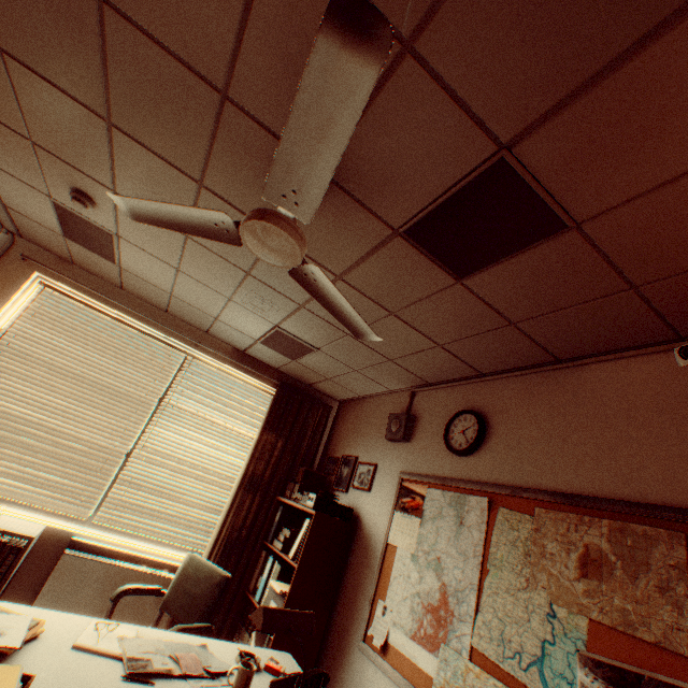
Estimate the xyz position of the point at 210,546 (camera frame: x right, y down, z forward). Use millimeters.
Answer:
(-1523, 2306, 3914)

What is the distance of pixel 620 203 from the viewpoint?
146cm

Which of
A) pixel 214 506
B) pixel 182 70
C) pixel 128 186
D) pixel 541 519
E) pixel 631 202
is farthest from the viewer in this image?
pixel 214 506

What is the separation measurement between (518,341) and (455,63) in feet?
6.08

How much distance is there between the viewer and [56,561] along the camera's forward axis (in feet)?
11.1

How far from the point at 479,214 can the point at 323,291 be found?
92cm

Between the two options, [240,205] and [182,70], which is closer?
[182,70]

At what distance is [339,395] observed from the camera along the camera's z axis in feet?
16.8

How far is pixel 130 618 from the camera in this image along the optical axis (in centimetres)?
340

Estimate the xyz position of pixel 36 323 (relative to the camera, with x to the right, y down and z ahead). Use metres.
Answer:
(-3.44, -0.23, 3.85)

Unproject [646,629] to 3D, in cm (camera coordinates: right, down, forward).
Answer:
(139, 131, 158)

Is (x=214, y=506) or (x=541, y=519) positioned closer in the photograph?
(x=541, y=519)

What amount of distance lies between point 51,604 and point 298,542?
227 cm

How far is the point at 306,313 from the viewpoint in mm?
3205

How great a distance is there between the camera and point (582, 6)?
1008 millimetres

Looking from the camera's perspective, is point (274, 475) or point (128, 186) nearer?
point (128, 186)

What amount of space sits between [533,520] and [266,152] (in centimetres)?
270

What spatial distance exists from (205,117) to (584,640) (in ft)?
10.7

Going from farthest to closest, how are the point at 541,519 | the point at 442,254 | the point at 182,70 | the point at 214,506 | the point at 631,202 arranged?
the point at 214,506
the point at 541,519
the point at 442,254
the point at 182,70
the point at 631,202

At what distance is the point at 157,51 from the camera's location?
1.52m

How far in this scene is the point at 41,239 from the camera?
12.1 feet

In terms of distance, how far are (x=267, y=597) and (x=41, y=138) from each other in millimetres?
4233

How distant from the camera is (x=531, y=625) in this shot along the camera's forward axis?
1938 millimetres
